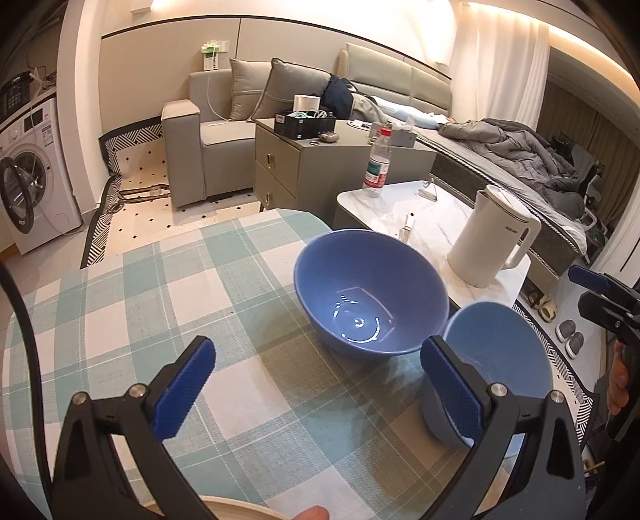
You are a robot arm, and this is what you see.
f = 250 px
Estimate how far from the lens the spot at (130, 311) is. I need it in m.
0.253 metres.
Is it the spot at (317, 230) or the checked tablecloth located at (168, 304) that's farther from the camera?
The spot at (317, 230).
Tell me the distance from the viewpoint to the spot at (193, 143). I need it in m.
0.938 metres.
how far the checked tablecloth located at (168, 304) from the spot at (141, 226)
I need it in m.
1.064 metres.
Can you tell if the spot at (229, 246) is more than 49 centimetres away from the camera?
Nope.
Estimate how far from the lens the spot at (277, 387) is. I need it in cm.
22.9 centimetres.
